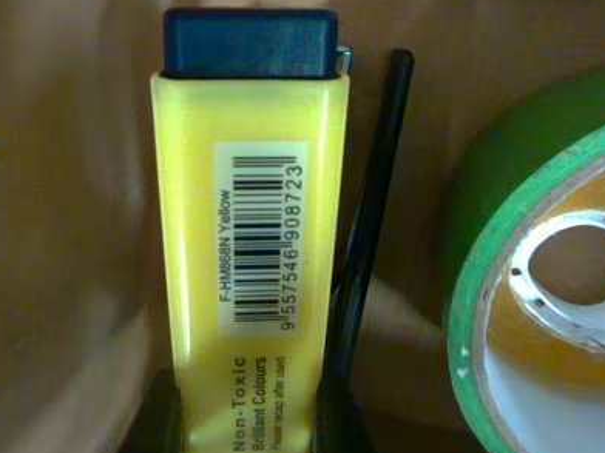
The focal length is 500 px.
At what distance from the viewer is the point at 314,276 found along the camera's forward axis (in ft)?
0.242

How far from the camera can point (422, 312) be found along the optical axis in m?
0.153

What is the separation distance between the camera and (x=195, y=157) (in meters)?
0.065

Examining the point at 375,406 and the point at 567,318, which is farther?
the point at 375,406

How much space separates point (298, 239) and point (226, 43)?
2.8 cm

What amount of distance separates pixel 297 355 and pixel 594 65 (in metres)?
0.102

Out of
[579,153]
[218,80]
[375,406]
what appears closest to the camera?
[218,80]

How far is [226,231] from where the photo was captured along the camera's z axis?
0.069m

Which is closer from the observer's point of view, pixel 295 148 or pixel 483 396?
pixel 295 148

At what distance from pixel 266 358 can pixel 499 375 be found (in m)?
0.065

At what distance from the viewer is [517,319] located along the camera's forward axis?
13.1 cm

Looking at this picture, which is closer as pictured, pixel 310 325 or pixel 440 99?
pixel 310 325

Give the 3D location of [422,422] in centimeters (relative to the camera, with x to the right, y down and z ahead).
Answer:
(3.8, 6.3, 16.6)

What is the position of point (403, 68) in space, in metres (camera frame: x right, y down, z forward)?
(0.025, -0.040, 0.128)

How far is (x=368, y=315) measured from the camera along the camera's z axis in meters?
0.157

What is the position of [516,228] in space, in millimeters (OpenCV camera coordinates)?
(38, 0, 94)

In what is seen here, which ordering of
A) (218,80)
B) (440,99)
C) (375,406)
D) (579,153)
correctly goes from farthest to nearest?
1. (375,406)
2. (440,99)
3. (579,153)
4. (218,80)

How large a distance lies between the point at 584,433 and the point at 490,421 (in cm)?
3.4

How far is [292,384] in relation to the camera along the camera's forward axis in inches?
3.14

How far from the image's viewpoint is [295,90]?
2.49 inches

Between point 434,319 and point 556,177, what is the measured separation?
7.3 centimetres

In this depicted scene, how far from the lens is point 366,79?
0.435 ft
